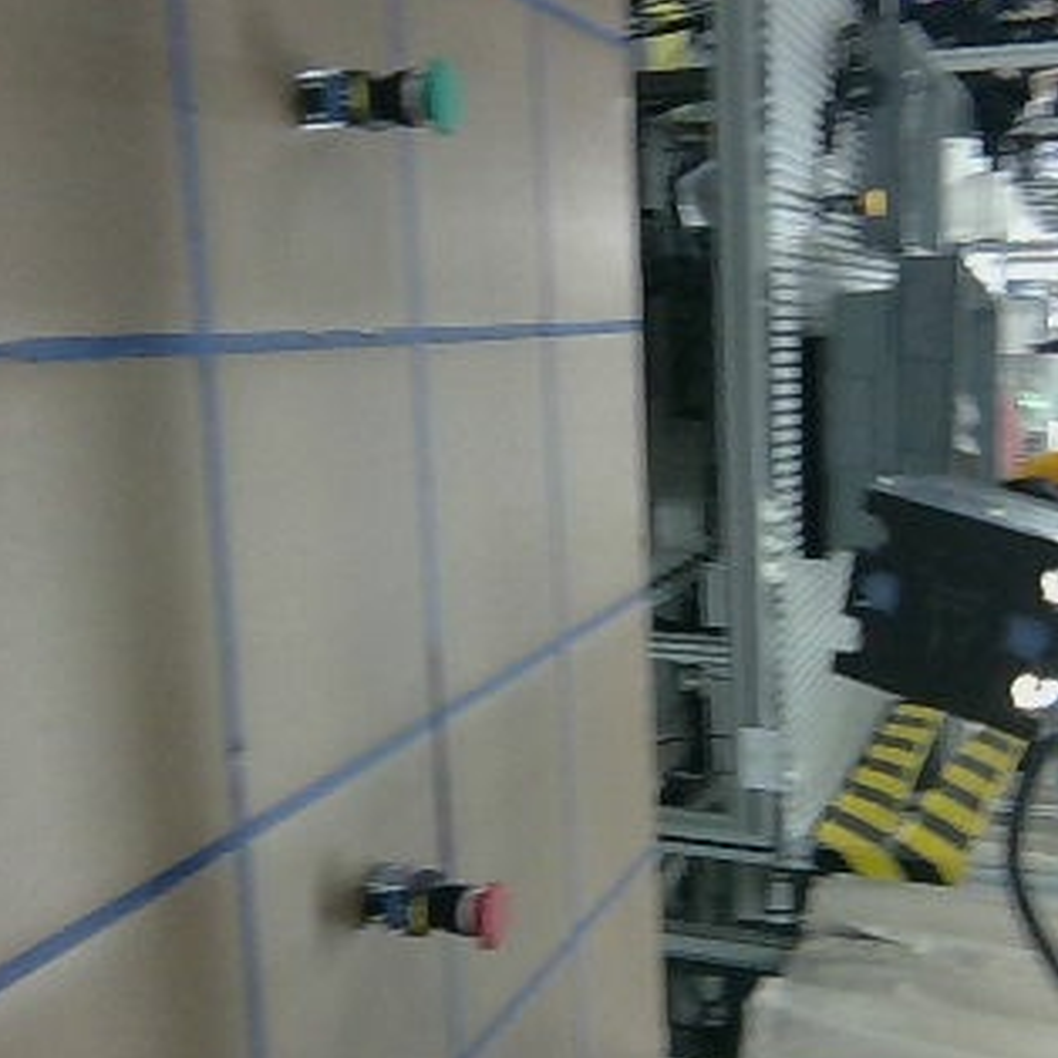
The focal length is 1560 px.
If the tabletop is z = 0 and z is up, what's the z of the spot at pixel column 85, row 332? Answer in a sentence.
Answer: Relative to the tabletop, the height of the spot at pixel column 85, row 332 is 0mm.
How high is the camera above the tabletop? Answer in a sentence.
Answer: The lens's height over the tabletop is 403mm.
